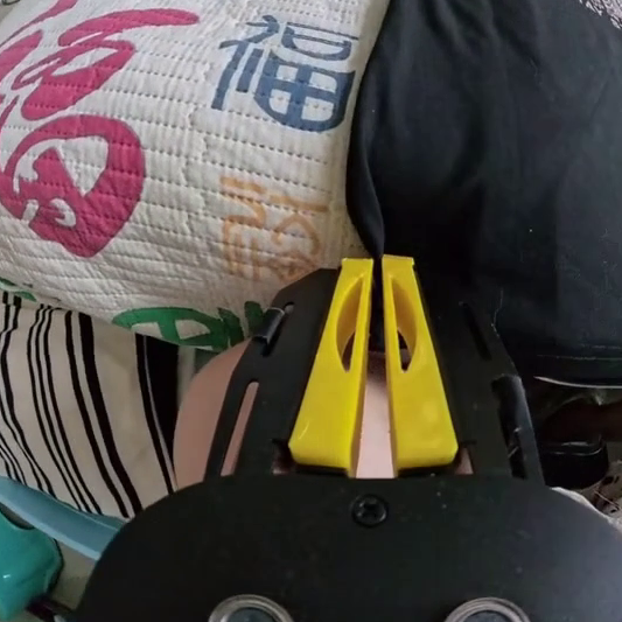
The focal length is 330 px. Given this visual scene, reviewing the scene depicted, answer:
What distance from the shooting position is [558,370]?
0.178 m

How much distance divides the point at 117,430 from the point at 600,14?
2.988 ft

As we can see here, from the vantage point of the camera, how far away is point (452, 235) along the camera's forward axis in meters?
0.182

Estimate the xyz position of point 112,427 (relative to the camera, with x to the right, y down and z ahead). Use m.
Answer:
(-0.276, 0.166, 0.405)

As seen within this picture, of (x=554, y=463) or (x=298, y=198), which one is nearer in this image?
(x=298, y=198)

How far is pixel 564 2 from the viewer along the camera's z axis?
0.202 m

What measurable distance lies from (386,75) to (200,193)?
14.9 cm

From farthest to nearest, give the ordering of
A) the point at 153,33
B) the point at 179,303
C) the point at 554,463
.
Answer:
the point at 554,463
the point at 179,303
the point at 153,33

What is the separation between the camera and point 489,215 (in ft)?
0.592

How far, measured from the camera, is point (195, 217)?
8.09 inches

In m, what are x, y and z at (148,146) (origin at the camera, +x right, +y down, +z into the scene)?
(-0.108, -0.097, 0.180)

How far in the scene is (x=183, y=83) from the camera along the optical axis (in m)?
0.175

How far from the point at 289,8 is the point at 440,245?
232 millimetres

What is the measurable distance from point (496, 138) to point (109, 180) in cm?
27.2

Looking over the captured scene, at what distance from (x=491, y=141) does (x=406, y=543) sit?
237mm

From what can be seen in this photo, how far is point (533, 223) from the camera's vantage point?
0.594 ft

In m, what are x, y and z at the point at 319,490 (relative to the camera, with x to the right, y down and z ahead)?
(0.000, 0.033, 0.057)

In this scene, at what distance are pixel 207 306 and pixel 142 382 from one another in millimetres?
202

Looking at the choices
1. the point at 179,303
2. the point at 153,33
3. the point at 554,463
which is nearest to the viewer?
the point at 153,33

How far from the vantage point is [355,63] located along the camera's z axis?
0.188 m

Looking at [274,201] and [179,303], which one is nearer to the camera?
[274,201]

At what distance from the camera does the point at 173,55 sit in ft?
0.571

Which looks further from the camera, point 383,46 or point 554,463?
point 554,463
